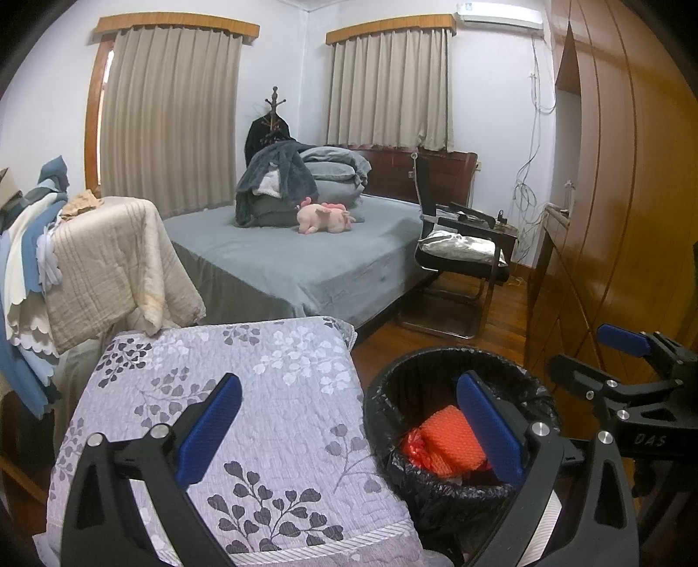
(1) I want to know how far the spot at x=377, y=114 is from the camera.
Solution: Around 2.27 m.
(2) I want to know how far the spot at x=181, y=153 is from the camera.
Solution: Around 1.90 m.
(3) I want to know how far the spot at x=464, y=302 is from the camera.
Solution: Around 1.69 m.
